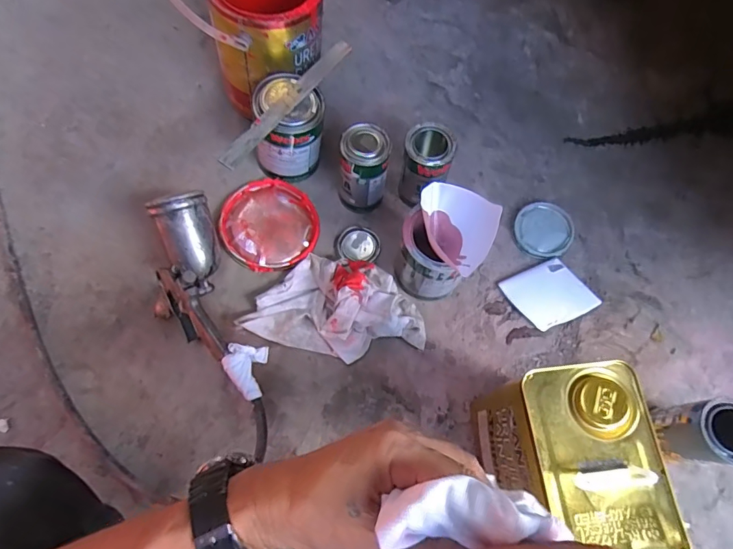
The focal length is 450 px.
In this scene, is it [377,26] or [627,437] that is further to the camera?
[377,26]

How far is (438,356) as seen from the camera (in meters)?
0.666

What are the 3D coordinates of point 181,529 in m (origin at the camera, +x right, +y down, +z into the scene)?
(-0.102, 0.141, 0.251)

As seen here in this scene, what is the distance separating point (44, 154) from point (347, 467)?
0.798 m

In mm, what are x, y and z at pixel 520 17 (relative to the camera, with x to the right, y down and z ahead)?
(295, -492, 869)

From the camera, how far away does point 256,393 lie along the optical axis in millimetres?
532

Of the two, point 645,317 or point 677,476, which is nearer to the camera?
point 677,476

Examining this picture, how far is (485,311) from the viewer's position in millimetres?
694

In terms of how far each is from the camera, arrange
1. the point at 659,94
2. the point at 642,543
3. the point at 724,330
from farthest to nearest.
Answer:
the point at 659,94 > the point at 724,330 > the point at 642,543

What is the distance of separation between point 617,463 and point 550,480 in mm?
61

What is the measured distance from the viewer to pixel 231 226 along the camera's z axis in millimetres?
701

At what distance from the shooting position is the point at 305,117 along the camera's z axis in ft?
2.139

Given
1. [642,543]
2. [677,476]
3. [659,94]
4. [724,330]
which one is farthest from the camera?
[659,94]

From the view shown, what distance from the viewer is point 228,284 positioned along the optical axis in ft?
2.246

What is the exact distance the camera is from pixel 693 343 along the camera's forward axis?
672mm

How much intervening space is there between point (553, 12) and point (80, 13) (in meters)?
0.894

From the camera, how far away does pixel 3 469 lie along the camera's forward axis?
1.012ft

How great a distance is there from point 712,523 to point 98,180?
1.023 meters

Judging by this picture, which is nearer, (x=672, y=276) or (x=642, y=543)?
(x=642, y=543)

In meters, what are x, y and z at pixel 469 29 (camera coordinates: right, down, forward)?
(0.195, -0.464, 0.858)

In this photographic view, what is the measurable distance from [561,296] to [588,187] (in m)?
0.203

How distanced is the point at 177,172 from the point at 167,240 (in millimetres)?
182

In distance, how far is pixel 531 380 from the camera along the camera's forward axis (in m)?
0.416
